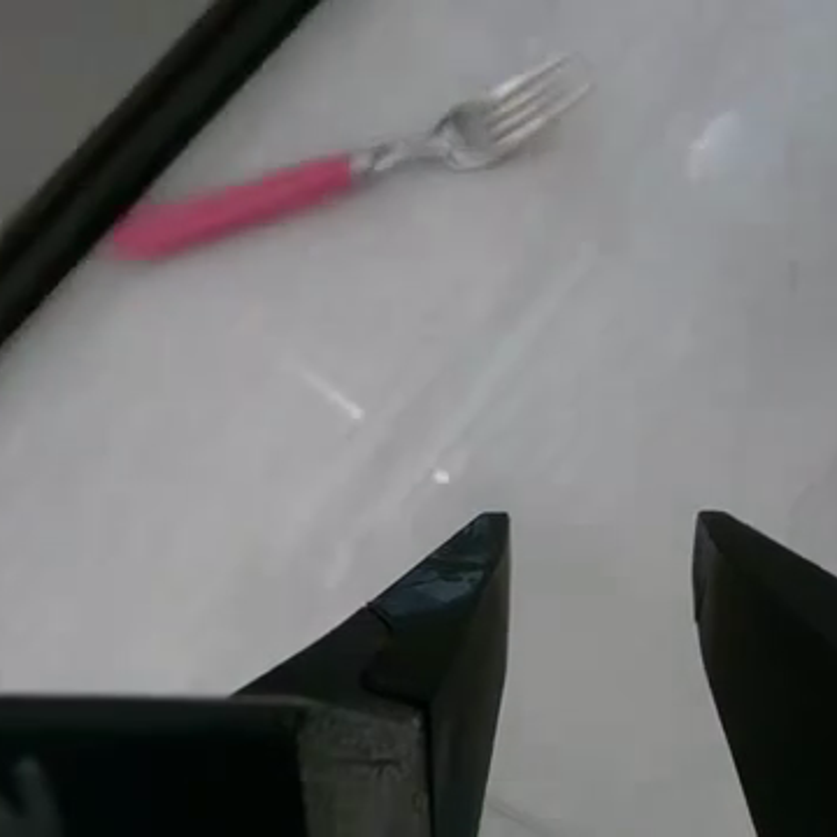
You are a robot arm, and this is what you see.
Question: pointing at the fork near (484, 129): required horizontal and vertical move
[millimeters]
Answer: It needs 29 mm left and 64 mm up.

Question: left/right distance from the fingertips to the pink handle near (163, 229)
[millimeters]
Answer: It comes to 148 mm left.

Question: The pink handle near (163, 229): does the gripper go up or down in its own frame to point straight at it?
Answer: Move the gripper up.

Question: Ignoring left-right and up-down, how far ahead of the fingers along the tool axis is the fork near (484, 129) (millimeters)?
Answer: 229 mm in the pointing direction.

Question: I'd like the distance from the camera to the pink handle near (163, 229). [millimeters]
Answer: Somewhere near 281 mm.

